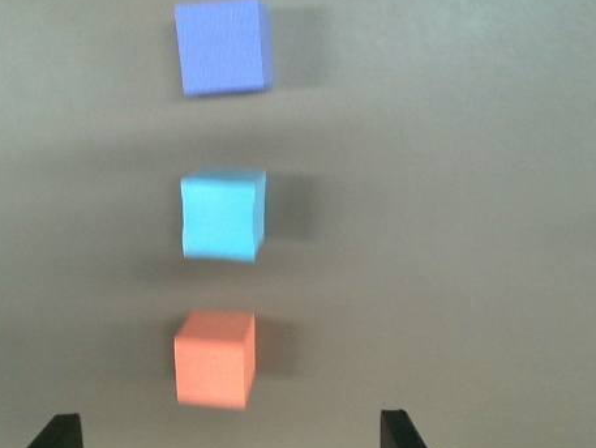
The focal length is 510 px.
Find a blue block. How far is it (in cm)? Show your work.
Pixel: (226, 54)
Edge pixels: (220, 1), (228, 92)
Size in pixels = √((228 − 220)² + (92 − 1)²) = 91 px
True size ≈ 6.1 cm
Depth = focal length × true size / size in pixels = 510 × 6.1 / 91 = 34.2 cm
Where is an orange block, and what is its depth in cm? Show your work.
Pixel: (214, 341)
Edge pixels: (215, 311), (215, 406)
Size in pixels = 406 − 311 = 95 px
True size ≈ 8.7 cm
Depth = focal length × true size / size in pixels = 510 × 8.7 / 95 = 46.7 cm
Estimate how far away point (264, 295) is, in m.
0.478
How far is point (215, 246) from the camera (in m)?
0.402
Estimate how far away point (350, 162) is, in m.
0.428
